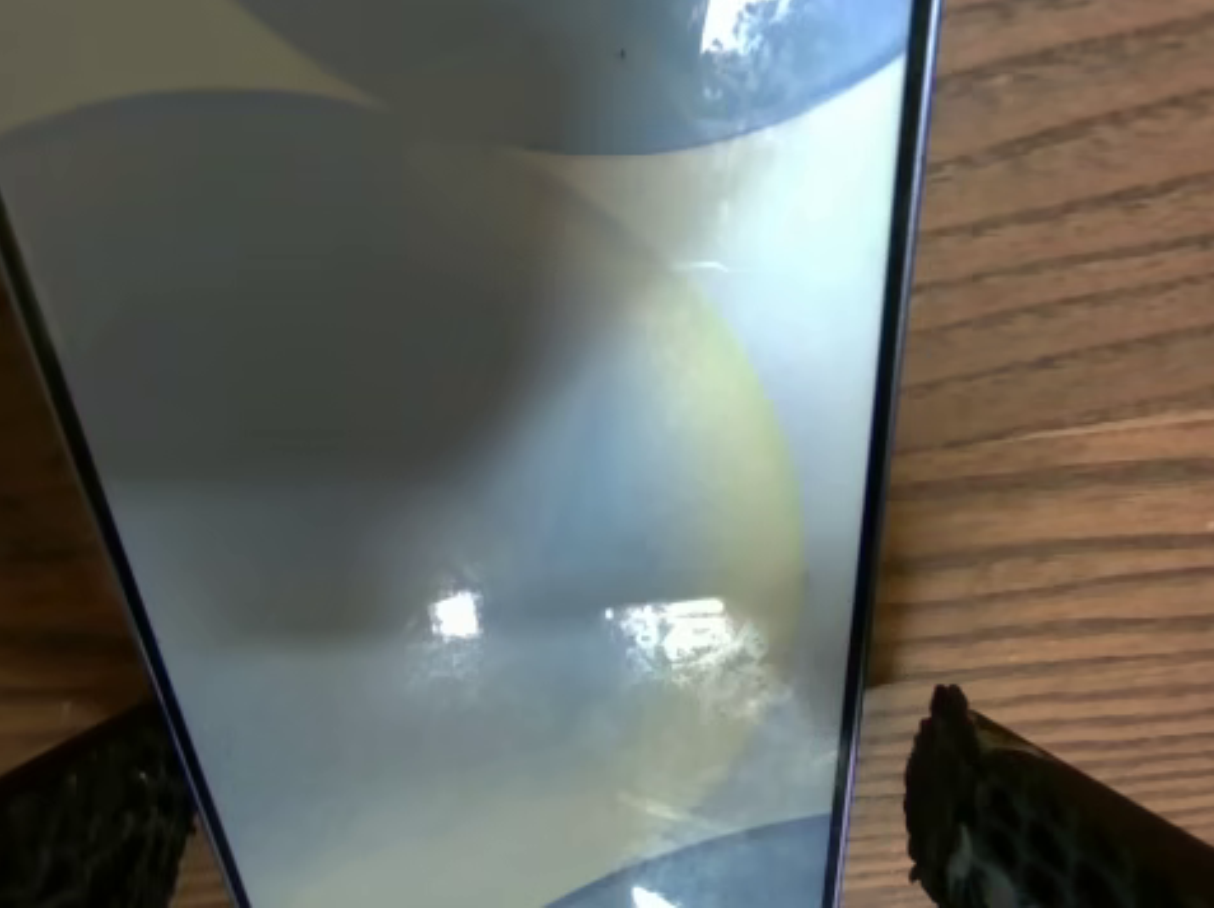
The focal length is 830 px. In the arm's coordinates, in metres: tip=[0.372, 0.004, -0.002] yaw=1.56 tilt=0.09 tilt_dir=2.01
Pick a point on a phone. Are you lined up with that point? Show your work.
Phone: pixel (454, 247)
Spot straight below the gripper: (557, 727)
Error right in the picture ~ -0.011 m
Error up in the picture ~ 0.056 m
Picture right, in the arm's axes = (cos(yaw), sin(yaw)) = (cos(1.56), sin(1.56)) = (0.011, 1.000)
Picture up, in the arm's axes = (-sin(yaw), cos(yaw)) = (-1.000, 0.011)
Move = error right * picture right + error up * picture up = -0.011 * (0.011, 1.000) + 0.056 * (-1.000, 0.011) = (-0.056, -0.010) m
Target = tip + move = (0.372, 0.004) + (-0.056, -0.010) = (0.316, -0.006) m
Distance to move = sqrt((-0.056)**2 + (-0.010)**2) = 0.057 m
Lined up (within 0.02 m)? 0.057 >= 0.02, so no
